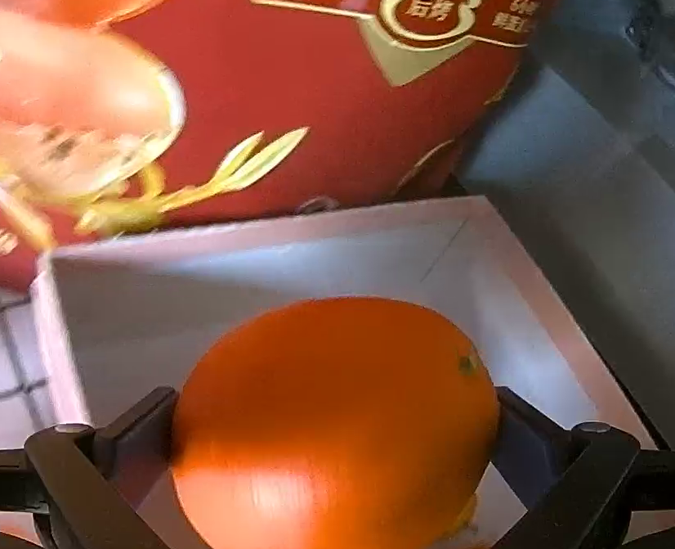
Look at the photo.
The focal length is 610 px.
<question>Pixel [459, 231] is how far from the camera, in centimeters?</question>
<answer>27.8 centimeters</answer>
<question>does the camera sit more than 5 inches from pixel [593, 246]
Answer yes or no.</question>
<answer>yes</answer>
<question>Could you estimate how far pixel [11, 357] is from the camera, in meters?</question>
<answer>0.215 meters</answer>
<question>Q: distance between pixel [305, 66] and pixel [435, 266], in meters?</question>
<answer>0.138 meters</answer>
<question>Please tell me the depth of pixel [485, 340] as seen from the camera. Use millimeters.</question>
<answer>285 millimeters</answer>
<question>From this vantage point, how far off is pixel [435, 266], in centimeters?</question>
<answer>29.0 centimeters</answer>
